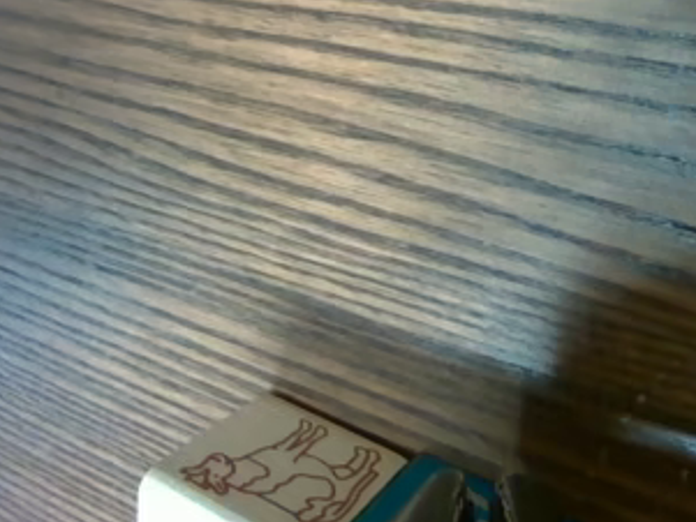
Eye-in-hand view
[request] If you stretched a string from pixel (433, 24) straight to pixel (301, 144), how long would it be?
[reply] 0.030 m
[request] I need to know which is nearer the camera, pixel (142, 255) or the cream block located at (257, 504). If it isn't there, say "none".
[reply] the cream block located at (257, 504)
